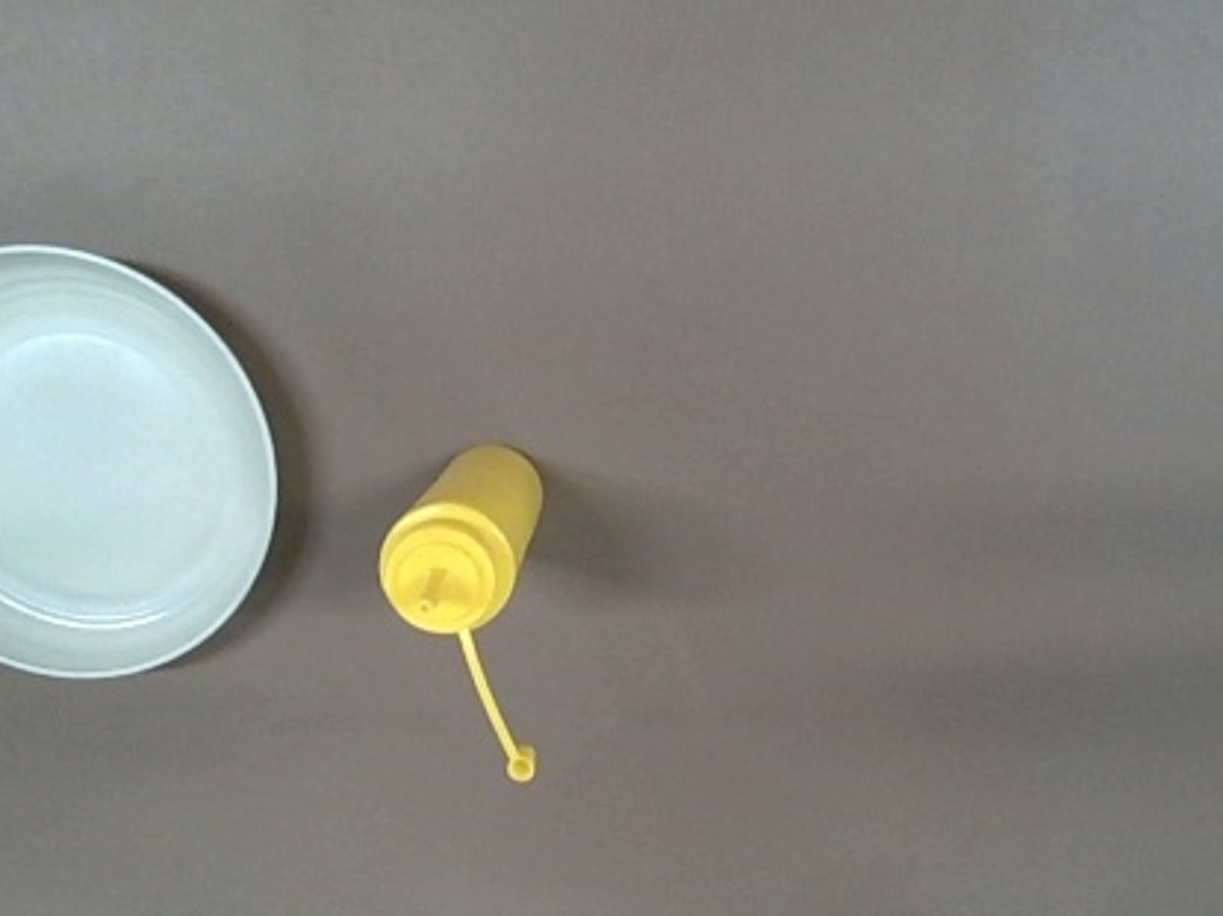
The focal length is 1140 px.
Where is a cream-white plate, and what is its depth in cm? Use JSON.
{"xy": [57, 452], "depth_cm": 52.9}
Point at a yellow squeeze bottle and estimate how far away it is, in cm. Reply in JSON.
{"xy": [455, 546], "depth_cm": 39.0}
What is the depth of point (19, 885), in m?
0.59
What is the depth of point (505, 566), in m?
0.40
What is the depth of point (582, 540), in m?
0.54
